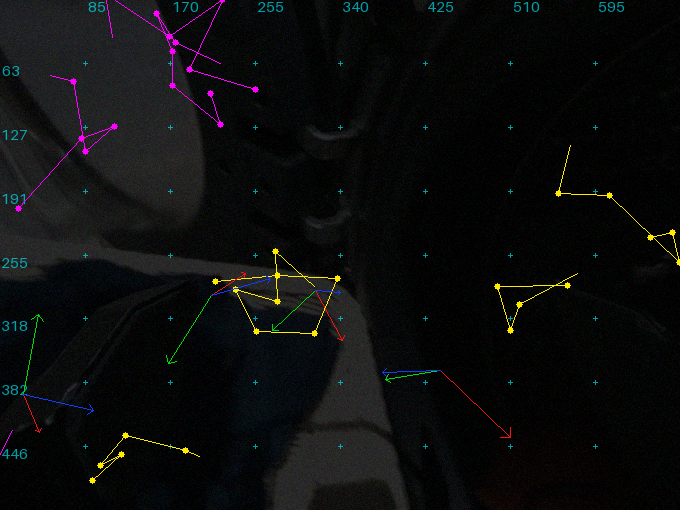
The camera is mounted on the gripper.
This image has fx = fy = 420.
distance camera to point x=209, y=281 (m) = 0.26
